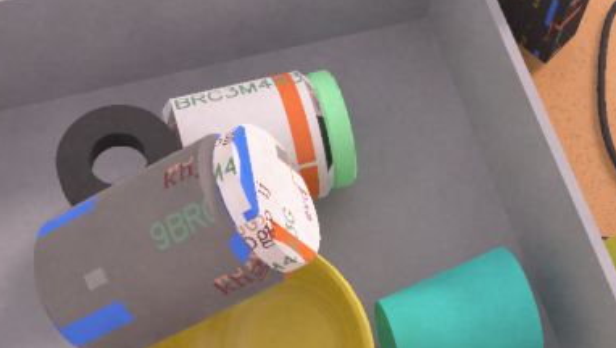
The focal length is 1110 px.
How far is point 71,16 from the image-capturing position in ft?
2.26

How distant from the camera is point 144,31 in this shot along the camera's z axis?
722 millimetres

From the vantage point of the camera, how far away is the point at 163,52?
749 millimetres

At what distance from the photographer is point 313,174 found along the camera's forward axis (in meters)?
0.68

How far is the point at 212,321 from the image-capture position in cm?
66.4

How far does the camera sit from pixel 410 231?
0.72 metres

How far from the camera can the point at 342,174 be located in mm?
687

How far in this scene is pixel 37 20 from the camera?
683 millimetres
